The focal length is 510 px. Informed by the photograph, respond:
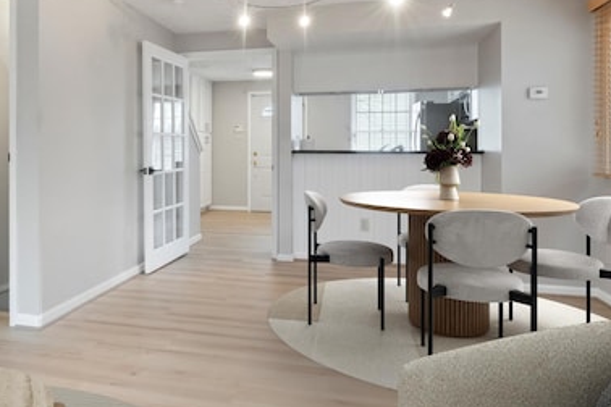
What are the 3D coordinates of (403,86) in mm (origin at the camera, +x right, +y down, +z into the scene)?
(929, -1157, 5067)

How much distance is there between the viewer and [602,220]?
311 cm

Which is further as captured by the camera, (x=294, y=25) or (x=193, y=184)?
(x=193, y=184)

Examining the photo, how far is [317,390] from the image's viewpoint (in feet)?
7.96

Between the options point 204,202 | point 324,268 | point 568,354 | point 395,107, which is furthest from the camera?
point 204,202

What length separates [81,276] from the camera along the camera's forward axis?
3.47m

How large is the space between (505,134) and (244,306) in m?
2.40

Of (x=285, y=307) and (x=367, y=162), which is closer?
(x=285, y=307)

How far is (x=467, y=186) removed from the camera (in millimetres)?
4851

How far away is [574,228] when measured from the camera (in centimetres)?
422

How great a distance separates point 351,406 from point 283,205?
9.37 feet

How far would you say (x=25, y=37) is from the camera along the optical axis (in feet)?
9.31

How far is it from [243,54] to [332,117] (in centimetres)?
128

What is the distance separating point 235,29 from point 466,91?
2371mm

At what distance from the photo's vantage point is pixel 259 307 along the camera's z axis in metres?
3.54

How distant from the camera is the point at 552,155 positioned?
4194 millimetres

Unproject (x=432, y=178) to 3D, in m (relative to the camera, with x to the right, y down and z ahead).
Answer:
(1.15, -0.25, 4.98)

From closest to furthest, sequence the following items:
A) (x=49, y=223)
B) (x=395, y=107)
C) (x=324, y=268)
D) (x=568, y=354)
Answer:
(x=568, y=354) → (x=49, y=223) → (x=324, y=268) → (x=395, y=107)

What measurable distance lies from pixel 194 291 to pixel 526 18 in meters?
3.31

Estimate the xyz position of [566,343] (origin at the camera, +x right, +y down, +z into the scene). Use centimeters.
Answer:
(59, 32, 133)

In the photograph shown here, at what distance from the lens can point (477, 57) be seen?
16.3 feet

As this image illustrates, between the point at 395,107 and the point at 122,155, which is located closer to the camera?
the point at 122,155

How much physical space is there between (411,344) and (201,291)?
1622 millimetres
